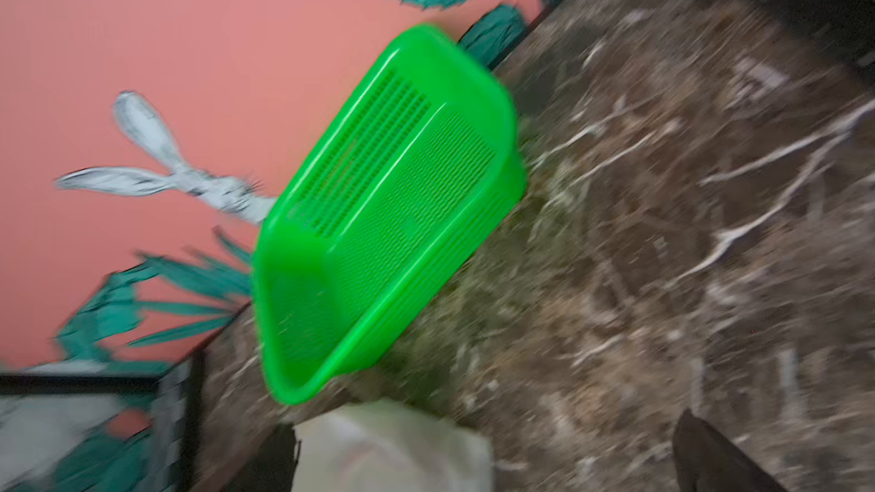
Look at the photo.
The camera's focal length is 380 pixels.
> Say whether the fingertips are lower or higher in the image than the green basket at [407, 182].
lower
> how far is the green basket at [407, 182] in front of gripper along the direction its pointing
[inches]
16.6 in
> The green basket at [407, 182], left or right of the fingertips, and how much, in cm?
left: 10.2 cm
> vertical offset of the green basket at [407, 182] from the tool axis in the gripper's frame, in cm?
down: 9.6 cm
